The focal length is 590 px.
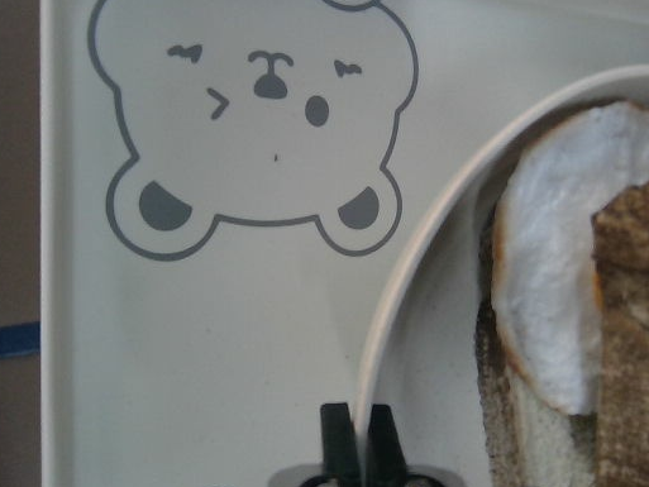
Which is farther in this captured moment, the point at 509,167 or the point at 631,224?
the point at 509,167

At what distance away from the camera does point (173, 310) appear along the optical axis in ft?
0.623

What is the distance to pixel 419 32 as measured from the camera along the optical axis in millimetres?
214

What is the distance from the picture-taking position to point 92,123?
17.8 centimetres

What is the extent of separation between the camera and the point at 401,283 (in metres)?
0.154

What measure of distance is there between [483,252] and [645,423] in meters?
0.061

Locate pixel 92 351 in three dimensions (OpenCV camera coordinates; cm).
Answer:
(-7.2, 3.4, 18.2)

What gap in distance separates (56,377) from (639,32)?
26.8 cm

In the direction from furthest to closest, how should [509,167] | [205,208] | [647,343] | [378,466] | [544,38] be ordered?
1. [544,38]
2. [205,208]
3. [509,167]
4. [647,343]
5. [378,466]

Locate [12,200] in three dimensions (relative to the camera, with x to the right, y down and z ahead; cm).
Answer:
(-9.4, -1.3, 17.3)

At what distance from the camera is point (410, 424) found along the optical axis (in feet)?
0.582

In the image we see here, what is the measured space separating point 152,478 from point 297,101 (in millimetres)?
134

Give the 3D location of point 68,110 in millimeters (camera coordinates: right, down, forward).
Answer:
(-78, -40, 175)

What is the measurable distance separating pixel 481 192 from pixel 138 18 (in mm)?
118

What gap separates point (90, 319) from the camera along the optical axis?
18.1 centimetres

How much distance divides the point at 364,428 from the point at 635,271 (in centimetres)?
7.7

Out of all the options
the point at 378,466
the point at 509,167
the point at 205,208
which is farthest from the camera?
the point at 205,208

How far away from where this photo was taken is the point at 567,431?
168mm

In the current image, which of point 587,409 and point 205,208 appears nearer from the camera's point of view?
point 587,409

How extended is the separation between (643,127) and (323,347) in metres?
0.123

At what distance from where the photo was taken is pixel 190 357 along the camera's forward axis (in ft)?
0.631

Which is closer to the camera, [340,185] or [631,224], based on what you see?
[631,224]

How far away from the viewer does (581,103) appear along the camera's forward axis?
16.6 cm
